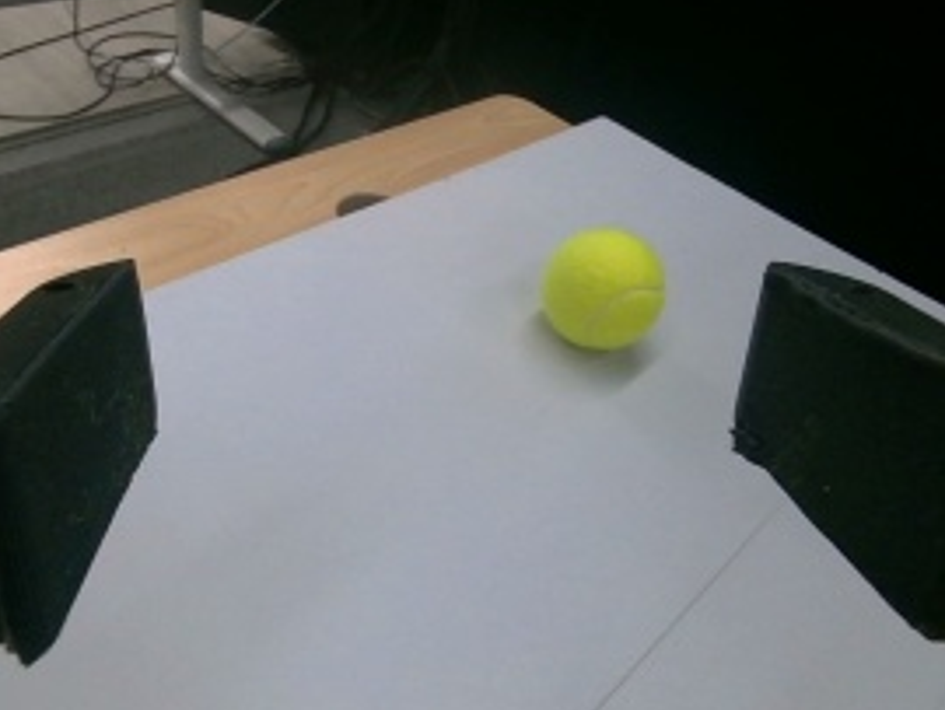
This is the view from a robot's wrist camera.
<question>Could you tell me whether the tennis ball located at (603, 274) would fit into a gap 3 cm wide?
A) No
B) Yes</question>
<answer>A</answer>
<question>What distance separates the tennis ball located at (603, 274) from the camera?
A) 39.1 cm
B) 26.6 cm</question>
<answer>A</answer>
